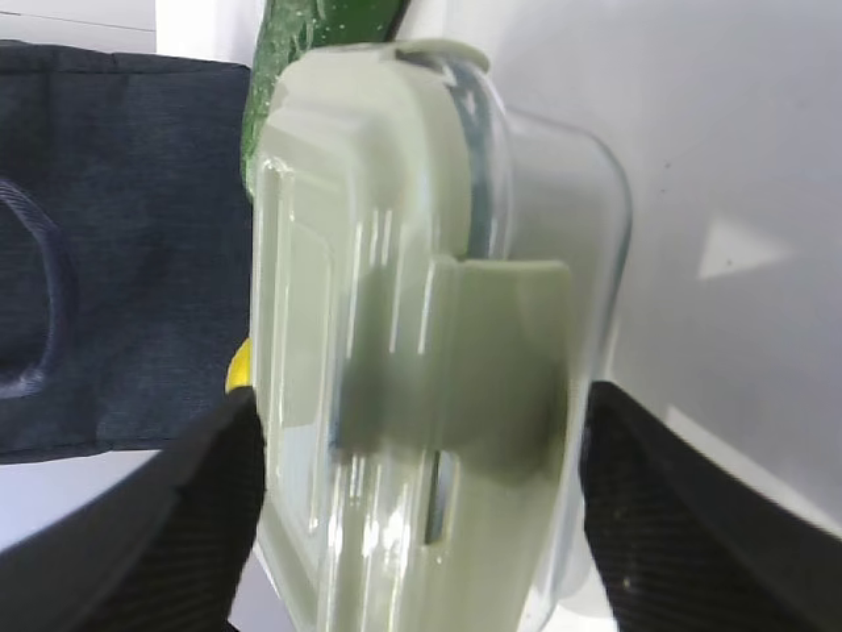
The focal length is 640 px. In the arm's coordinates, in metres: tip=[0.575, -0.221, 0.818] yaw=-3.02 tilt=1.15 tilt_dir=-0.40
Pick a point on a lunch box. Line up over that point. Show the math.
Lunch box: at (396, 370)
Spot straight below the gripper: (417, 427)
Gap right in the image ≈ 0.010 m, after correcting for the viewing angle (in raw pixels, the point is left of the landing spot)
Gap up in the image ≈ 0.012 m
Image right, in the arm's axes = (cos(yaw), sin(yaw)) = (cos(-3.02), sin(-3.02)) = (-0.993, -0.121)
Image up, in the arm's axes = (-sin(yaw), cos(yaw)) = (0.121, -0.993)
Move = gap right * image right + gap up * image up = 0.010 * (-0.993, -0.121) + 0.012 * (0.121, -0.993) = (-0.008, -0.013) m
Goal = tip + move = (0.575, -0.221) + (-0.008, -0.013) = (0.567, -0.234) m
Distance to move = sqrt((-0.008)^2 + (-0.013)^2) = 0.015 m
Already lined up (within 0.02 m)? 0.015 < 0.02, so yes
